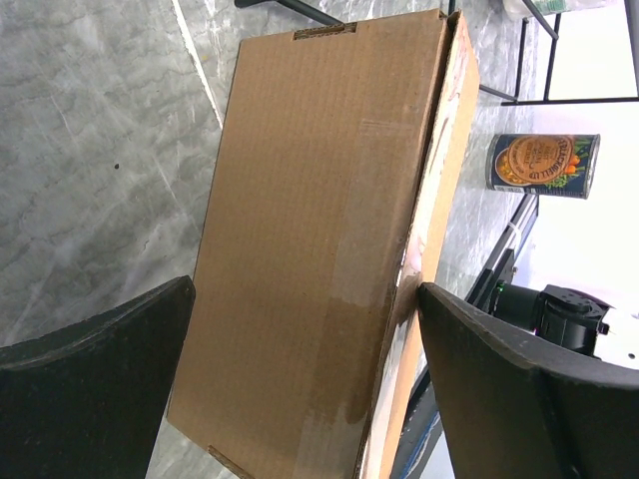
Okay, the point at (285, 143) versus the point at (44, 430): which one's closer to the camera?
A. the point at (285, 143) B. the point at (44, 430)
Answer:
B
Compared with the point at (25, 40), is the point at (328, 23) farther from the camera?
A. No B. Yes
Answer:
B
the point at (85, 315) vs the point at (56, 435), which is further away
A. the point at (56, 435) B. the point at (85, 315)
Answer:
B
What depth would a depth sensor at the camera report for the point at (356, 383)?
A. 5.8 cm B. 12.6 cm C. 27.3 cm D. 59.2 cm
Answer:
B
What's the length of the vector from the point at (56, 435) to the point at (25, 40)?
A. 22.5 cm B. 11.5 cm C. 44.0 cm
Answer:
B
